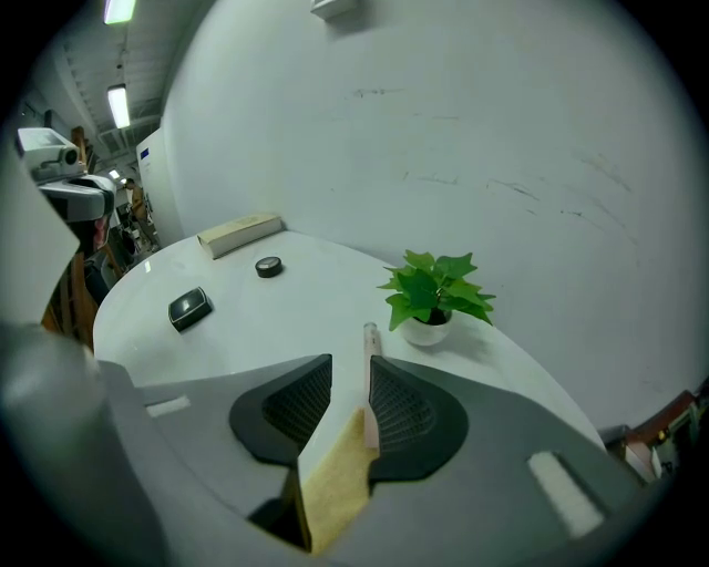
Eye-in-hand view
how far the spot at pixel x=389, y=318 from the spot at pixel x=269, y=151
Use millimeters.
518 millimeters.
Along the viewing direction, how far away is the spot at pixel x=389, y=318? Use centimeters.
21.6 centimeters.
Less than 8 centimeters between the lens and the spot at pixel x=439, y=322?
Nope.
